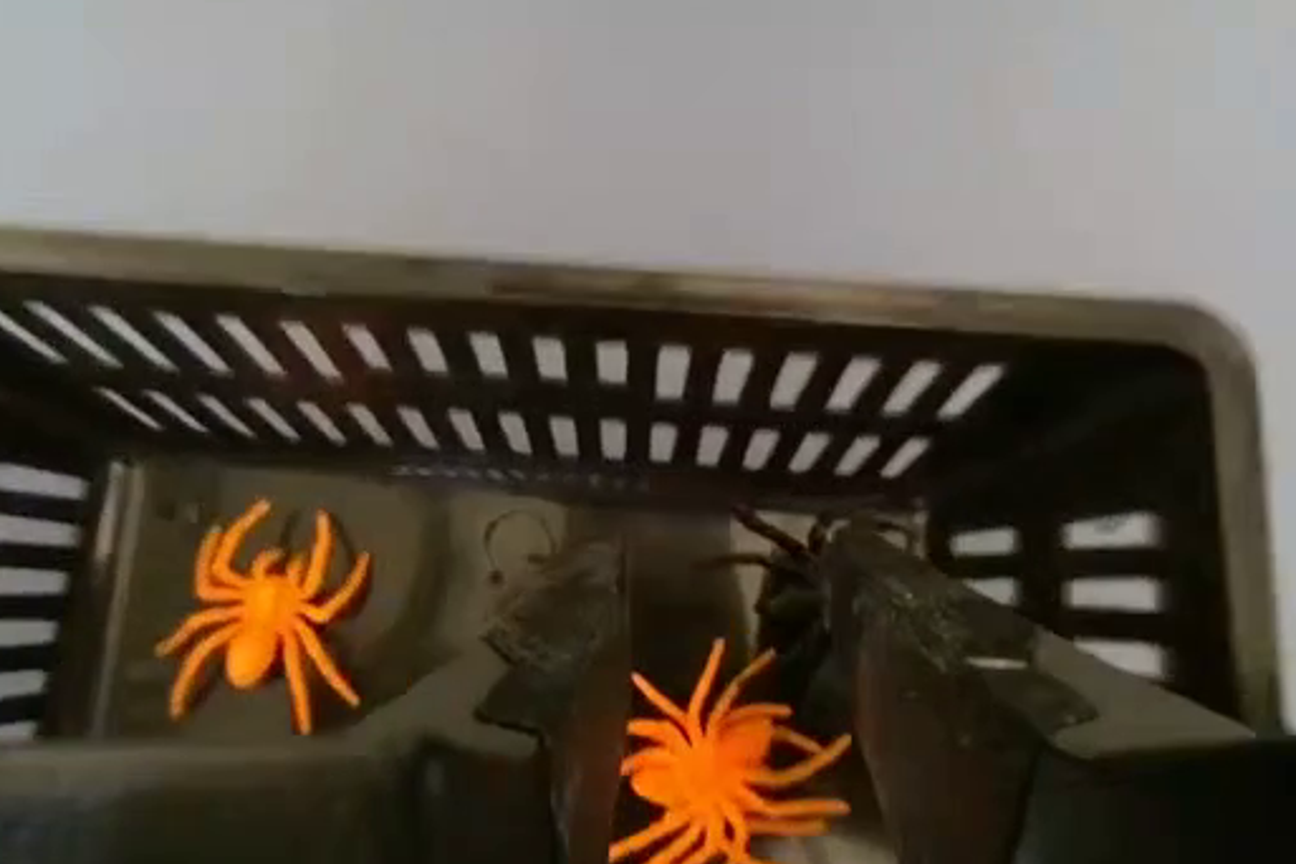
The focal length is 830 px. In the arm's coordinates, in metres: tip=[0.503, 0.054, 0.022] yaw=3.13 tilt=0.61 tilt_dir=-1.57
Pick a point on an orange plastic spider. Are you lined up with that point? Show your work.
Orange plastic spider: at (711, 764)
Spot straight below the gripper: (718, 590)
Offset right in the image ≈ -0.002 m
Offset up in the image ≈ -0.024 m
Image right, in the arm's axes = (cos(yaw), sin(yaw)) = (cos(3.13), sin(3.13)) = (-1.000, 0.012)
Image up, in the arm's axes = (-sin(yaw), cos(yaw)) = (-0.012, -1.000)
Move = offset right × image right + offset up × image up = -0.002 × (-1.000, 0.012) + (-0.024) × (-0.012, -1.000) = (0.002, 0.024) m
New position = tip + move = (0.503, 0.054) + (0.002, 0.024) = (0.505, 0.078) m
Length of the move = √(0.002² + 0.024²) = 0.024 m
Lined up (within 0.02 m)? 0.024 ≥ 0.02, so no
